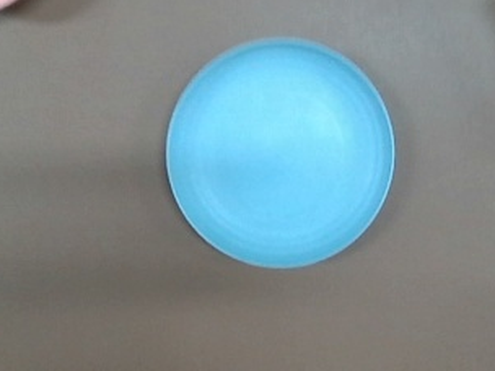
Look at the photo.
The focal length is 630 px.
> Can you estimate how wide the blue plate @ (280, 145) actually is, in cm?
That'd be about 20.3 centimetres.
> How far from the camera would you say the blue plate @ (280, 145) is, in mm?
571 millimetres.
